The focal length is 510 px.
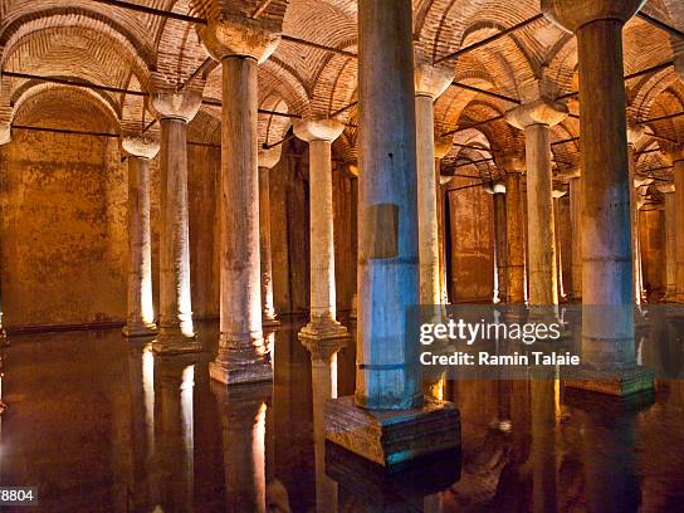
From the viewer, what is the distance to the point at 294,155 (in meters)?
20.1

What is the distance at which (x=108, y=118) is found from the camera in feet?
52.3

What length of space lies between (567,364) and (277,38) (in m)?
6.92

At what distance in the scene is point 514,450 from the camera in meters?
4.41

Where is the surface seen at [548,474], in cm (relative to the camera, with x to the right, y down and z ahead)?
(155, 164, 387)

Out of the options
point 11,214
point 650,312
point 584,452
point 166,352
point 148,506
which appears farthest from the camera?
point 650,312

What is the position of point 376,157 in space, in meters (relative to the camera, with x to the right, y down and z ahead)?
(0.29, -0.84, 4.37)

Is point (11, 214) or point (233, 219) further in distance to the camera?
point (11, 214)

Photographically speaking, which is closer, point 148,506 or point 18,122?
point 148,506

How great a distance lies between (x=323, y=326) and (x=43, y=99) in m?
11.0

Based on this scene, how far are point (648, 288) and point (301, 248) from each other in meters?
22.3

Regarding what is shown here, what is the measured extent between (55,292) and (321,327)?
9.11 metres

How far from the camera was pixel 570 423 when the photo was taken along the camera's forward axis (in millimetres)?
5236

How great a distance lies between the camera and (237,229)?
24.0 feet

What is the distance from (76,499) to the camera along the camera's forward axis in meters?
3.57

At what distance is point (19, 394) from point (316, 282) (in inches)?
245

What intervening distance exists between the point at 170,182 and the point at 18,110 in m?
7.57

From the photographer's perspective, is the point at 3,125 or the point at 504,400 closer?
the point at 504,400

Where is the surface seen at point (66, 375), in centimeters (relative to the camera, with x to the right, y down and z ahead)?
(-441, 190, 813)

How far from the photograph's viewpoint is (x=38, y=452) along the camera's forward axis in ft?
15.0

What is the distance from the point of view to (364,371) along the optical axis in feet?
14.6

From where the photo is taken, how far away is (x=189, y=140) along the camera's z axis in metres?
17.5

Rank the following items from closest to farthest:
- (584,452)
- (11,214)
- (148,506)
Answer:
(148,506), (584,452), (11,214)
